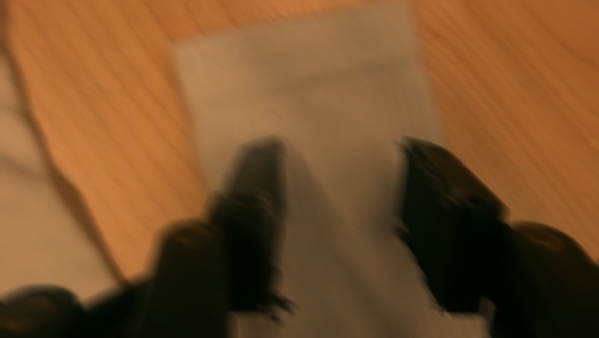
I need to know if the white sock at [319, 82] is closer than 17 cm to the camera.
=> yep
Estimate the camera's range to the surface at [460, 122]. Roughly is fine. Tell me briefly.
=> About 12 cm.
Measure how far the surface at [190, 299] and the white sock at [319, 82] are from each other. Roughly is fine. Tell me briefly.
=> roughly 8 cm
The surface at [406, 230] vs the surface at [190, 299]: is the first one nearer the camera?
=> nope
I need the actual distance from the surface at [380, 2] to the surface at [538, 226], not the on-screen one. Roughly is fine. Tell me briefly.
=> About 8 cm apart.
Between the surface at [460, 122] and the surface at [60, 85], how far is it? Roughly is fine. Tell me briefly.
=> Roughly 12 cm.
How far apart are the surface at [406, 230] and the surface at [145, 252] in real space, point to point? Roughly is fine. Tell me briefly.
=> About 7 cm.
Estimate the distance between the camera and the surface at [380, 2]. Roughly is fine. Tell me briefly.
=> 12 cm or so.
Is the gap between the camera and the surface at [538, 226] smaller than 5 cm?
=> nope
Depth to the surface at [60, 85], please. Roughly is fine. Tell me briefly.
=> I'd say 11 cm.
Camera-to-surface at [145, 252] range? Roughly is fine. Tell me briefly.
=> It's roughly 11 cm from the lens.
